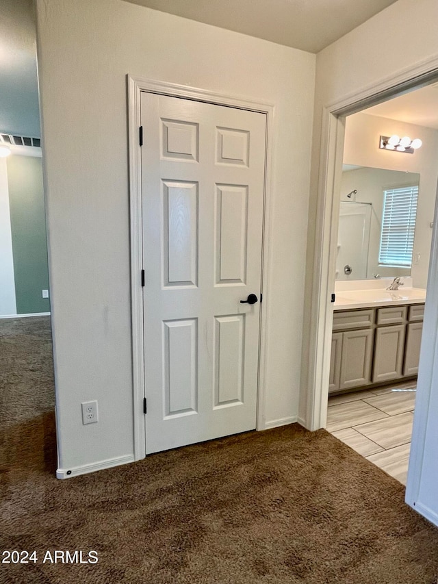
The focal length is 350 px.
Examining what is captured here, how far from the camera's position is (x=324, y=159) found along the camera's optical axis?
7.34 ft

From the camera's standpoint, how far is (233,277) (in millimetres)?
2225

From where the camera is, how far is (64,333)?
185cm

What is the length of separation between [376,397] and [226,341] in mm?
1637

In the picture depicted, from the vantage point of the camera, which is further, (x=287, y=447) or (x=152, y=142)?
(x=287, y=447)

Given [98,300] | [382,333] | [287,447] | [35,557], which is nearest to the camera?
[35,557]

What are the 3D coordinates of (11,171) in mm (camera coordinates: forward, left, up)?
(5316, 3133, 1817)

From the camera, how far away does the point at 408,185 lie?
3.63 m

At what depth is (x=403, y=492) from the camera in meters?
1.88

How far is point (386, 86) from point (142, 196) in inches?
55.2

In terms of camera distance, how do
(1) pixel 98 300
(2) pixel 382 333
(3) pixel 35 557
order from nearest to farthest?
(3) pixel 35 557
(1) pixel 98 300
(2) pixel 382 333

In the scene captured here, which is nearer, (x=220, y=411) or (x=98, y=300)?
(x=98, y=300)

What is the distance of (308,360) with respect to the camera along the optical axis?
8.13 feet

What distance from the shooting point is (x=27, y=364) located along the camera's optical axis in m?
3.66

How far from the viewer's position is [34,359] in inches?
150

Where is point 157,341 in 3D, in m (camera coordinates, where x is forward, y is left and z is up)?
(2.08, 0.36, -0.29)

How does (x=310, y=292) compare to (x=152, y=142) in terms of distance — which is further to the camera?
(x=310, y=292)

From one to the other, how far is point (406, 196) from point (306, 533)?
330cm

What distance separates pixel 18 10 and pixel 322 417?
3.12 meters

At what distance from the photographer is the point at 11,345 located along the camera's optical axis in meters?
4.24

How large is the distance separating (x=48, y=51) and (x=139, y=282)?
3.85 ft

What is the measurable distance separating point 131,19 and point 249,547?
2.56 m

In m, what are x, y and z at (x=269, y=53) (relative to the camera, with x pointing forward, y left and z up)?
(2.13, -0.30, 1.44)
